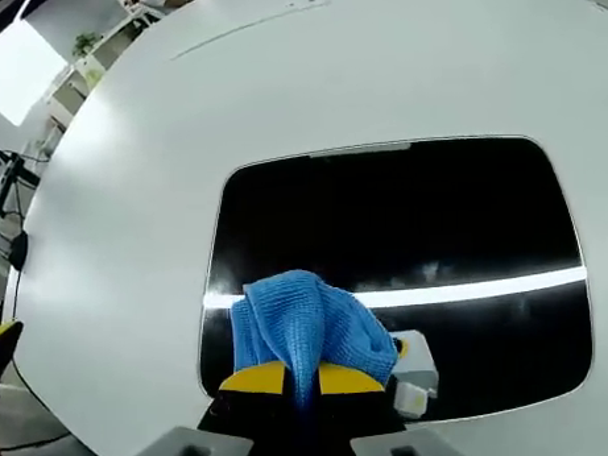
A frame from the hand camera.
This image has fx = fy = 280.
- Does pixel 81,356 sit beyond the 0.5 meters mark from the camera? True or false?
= False
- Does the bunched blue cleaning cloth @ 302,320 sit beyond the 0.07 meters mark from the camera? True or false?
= True
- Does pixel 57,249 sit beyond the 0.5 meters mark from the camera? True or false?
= False
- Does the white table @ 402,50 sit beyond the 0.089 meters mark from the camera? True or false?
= True
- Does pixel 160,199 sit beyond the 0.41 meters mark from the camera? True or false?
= False
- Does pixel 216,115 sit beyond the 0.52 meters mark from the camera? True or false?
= False
